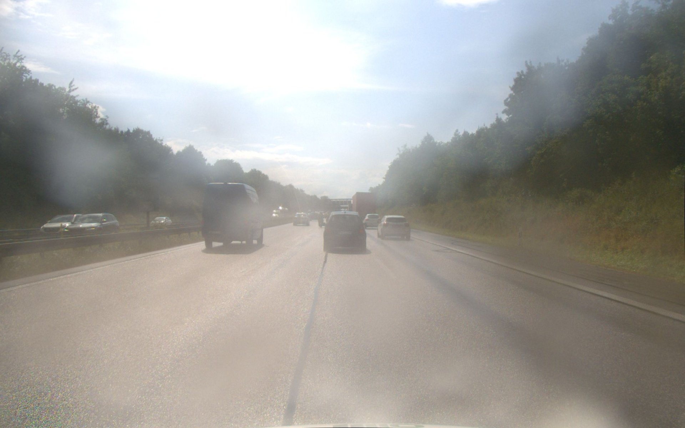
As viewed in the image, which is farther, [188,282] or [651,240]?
[651,240]

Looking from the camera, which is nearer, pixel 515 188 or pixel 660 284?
pixel 660 284

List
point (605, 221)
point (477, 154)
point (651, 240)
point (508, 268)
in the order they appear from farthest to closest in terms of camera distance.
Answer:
1. point (477, 154)
2. point (605, 221)
3. point (651, 240)
4. point (508, 268)

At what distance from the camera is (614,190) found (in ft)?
103

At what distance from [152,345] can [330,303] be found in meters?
3.66

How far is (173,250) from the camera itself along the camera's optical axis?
896 inches

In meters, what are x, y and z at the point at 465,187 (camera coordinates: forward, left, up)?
(66.68, -13.61, 2.51)

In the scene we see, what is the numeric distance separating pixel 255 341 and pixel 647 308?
6.57 metres

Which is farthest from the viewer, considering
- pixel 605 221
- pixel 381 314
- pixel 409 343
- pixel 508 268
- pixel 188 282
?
pixel 605 221

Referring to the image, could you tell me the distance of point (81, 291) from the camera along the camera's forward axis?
429 inches

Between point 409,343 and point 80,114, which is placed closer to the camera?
point 409,343

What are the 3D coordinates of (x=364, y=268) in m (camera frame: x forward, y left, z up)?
(15.89, -0.46, -1.53)

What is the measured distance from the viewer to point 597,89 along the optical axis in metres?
36.9

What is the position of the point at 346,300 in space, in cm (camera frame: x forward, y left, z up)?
(1001, 3, -149)

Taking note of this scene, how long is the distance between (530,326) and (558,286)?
5002 mm

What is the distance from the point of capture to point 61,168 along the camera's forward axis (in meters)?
72.4

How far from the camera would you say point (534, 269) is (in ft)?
52.1

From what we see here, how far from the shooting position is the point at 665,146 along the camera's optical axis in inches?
1144

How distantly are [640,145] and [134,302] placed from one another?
96.7 feet

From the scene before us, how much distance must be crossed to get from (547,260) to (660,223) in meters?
6.46

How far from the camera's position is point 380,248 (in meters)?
24.9

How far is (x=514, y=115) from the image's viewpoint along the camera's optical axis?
48.9 metres

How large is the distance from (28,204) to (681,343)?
67.0 m
